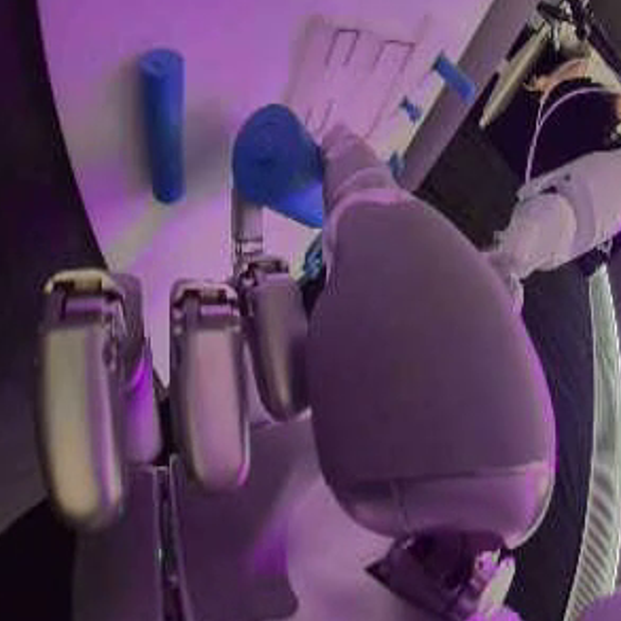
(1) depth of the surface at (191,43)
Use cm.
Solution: 7.6
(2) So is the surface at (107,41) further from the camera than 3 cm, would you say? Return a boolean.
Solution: True
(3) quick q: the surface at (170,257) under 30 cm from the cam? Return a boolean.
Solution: True
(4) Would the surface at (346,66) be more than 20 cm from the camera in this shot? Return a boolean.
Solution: False
